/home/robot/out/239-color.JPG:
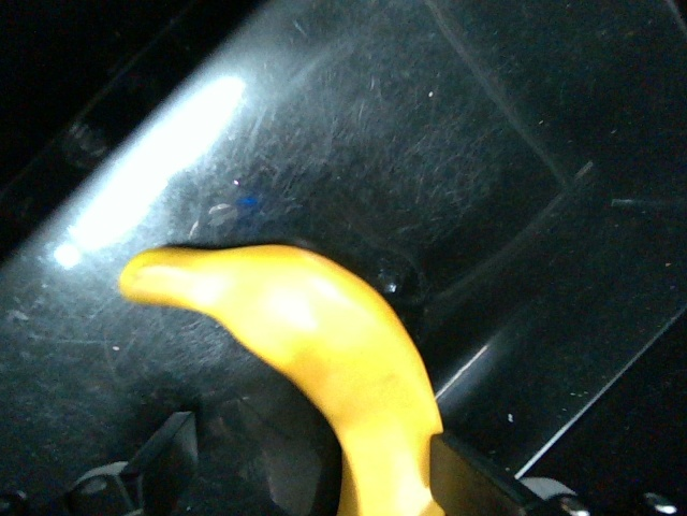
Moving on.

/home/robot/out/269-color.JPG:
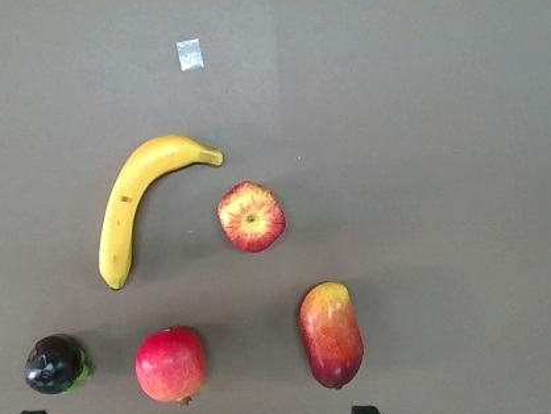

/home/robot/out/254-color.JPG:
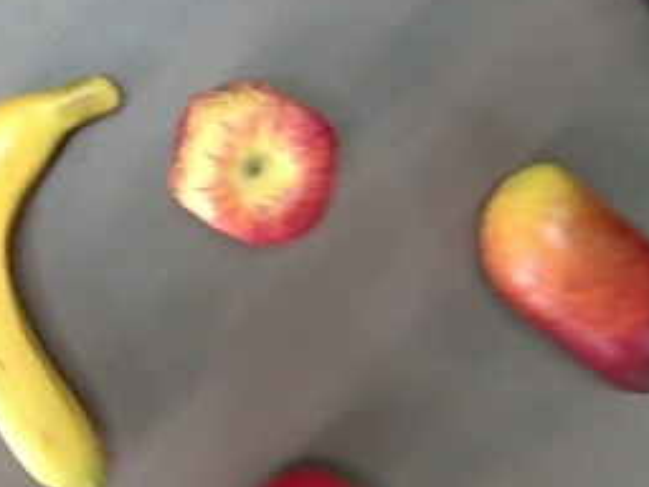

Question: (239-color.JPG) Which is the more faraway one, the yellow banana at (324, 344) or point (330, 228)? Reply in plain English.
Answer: Point (330, 228) is the farther one.

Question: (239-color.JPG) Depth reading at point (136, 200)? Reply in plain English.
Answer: The camera is 0.133 metres from point (136, 200).

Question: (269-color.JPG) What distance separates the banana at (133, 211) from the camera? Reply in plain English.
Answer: The depth is 0.535 metres.

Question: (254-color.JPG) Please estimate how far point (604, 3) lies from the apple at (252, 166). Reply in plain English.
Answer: The distance is about 0.191 metres.

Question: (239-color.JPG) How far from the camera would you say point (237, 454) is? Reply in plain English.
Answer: 0.156 metres or so.

